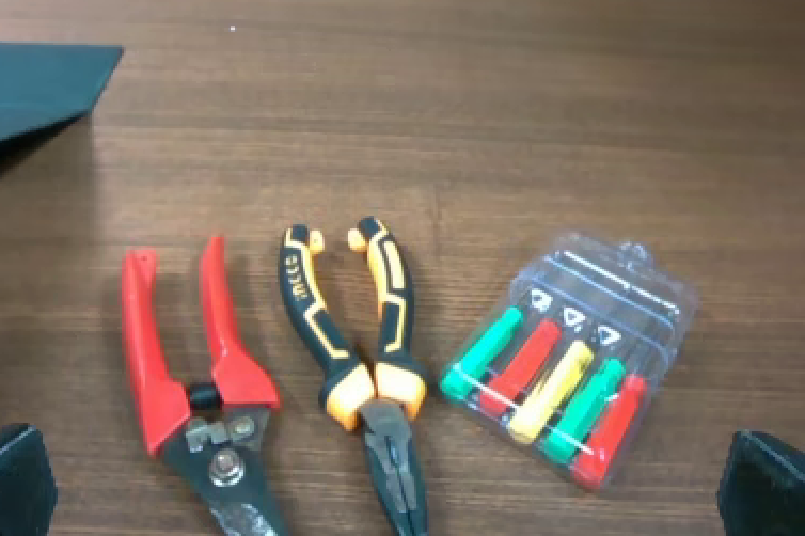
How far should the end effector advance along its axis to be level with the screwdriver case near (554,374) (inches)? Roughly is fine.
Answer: 6 inches
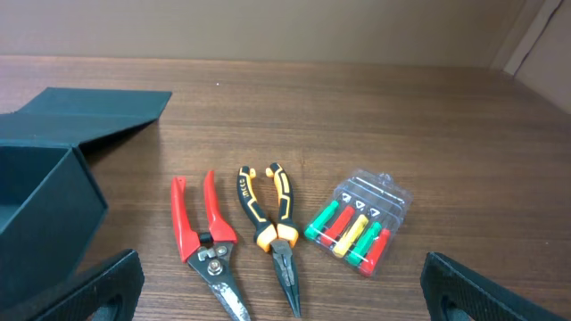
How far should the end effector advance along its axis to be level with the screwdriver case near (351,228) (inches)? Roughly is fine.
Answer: 6 inches
